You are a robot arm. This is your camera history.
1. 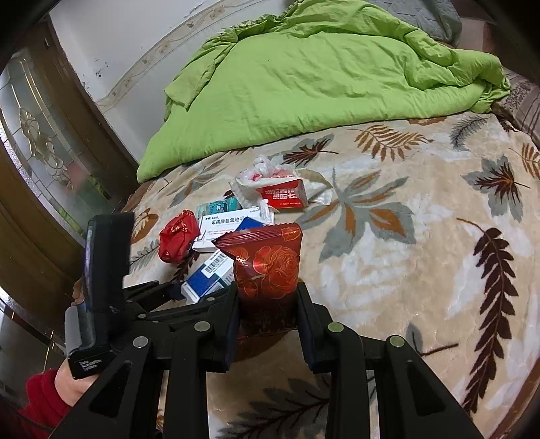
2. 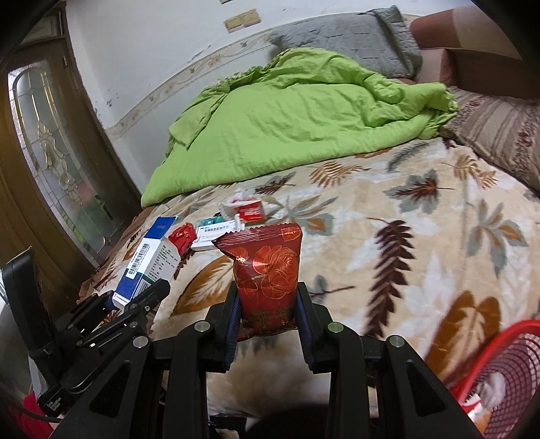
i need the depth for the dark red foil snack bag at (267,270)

10.0 cm

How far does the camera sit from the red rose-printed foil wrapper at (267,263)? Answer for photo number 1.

10.1 cm

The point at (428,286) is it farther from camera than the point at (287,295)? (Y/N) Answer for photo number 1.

Y

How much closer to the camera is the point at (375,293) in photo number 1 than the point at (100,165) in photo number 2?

74.1 cm

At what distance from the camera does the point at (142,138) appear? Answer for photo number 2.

103.1 cm

